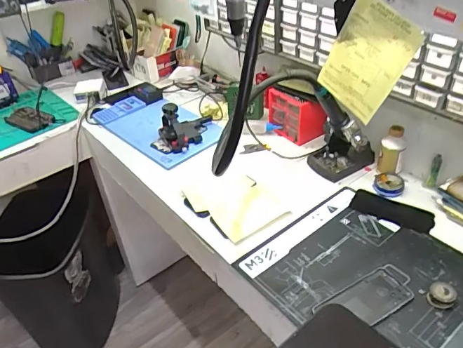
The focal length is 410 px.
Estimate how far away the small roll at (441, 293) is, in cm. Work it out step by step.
Edges: (426, 295), (457, 295)
Physical size: about 5.1 cm
Size in the image = 457 - 426 = 31 px
Distance = focal length * physical size / size in the image = 410 * 5.1 / 31 = 67.5 cm
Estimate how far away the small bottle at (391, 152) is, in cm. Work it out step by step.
Edges: (397, 124), (388, 172)
Physical size: about 10.8 cm
Size in the image = sqrt((397 - 388)^2 + (172 - 124)^2) = 49 px
Distance = focal length * physical size / size in the image = 410 * 10.8 / 49 = 90.4 cm
